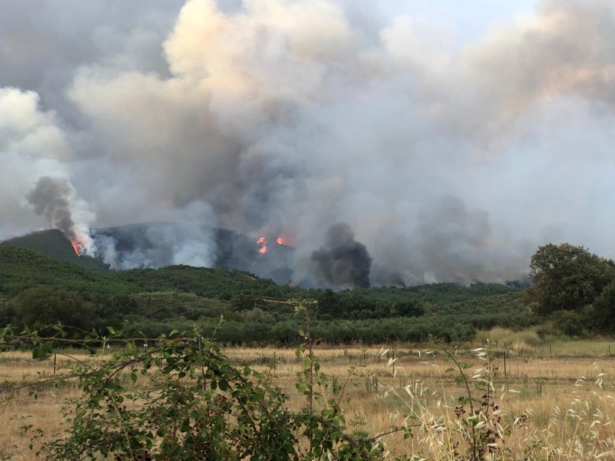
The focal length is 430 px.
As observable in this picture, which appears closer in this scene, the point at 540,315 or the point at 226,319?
the point at 226,319

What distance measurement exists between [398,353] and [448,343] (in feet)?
42.4

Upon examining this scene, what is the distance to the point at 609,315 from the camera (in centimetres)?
4825

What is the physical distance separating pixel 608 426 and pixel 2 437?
12.4 metres

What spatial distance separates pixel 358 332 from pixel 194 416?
171 feet

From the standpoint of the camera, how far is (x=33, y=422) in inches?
449

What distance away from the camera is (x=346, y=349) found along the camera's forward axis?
143 feet

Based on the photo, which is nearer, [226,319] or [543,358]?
[226,319]

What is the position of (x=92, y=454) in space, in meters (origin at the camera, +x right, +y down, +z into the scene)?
(-1.61, 1.68, 3.21)

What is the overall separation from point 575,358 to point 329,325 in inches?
1329

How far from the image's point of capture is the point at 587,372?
21.8 meters

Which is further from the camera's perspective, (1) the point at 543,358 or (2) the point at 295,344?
(2) the point at 295,344

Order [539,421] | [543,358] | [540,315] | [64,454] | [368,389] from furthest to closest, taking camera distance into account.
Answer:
[540,315]
[543,358]
[368,389]
[539,421]
[64,454]

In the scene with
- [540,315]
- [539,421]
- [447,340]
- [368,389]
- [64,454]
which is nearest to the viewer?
[64,454]

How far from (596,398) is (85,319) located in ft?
193

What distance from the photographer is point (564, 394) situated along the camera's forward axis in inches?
547

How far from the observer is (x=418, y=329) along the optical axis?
50.8 meters

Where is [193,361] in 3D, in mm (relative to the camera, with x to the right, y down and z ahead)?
(-809, 933, 3041)

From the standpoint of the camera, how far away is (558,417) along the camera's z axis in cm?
995

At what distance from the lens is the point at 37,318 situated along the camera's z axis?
172 ft

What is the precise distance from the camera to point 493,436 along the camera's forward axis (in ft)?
12.0

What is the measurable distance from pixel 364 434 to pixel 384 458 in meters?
0.55

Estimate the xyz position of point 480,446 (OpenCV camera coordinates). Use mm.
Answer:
(1389, 1736, 3430)
